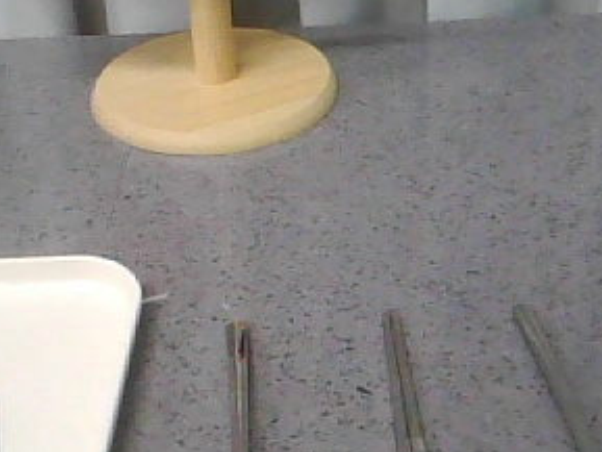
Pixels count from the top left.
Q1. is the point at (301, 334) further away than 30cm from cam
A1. yes

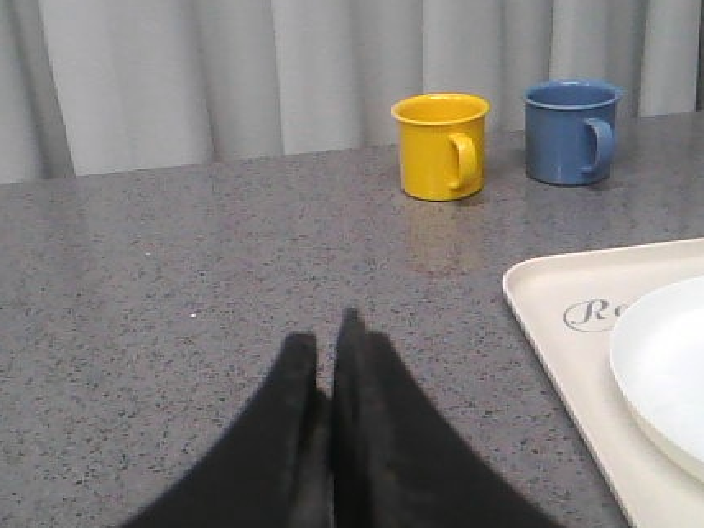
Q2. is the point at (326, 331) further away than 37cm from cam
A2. yes

